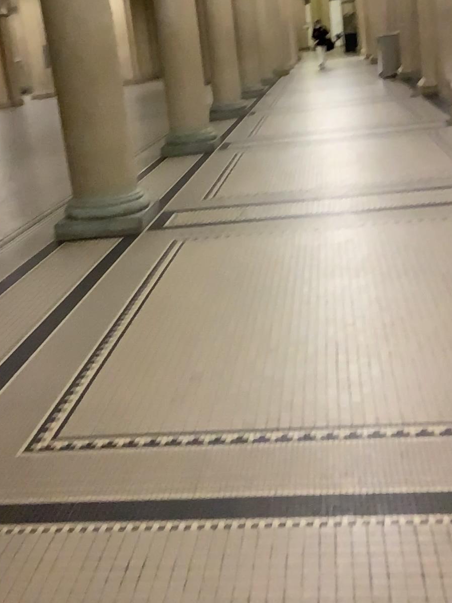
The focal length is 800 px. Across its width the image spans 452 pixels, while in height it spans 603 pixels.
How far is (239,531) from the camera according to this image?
2.40m

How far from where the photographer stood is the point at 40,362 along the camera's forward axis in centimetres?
389

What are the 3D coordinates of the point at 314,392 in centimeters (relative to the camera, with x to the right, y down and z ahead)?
(35, 36, 322)

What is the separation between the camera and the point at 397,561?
2.19 metres

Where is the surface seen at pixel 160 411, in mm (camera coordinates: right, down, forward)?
(-258, 430, 3211)

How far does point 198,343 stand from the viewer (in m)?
3.87

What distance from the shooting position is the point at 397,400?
3.11m

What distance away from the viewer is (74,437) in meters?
3.07

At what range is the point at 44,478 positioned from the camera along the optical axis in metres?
2.80

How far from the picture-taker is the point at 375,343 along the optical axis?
3633 millimetres

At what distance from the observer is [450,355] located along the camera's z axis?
345 cm

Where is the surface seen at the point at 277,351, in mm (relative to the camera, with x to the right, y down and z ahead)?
(232, 222, 3662)
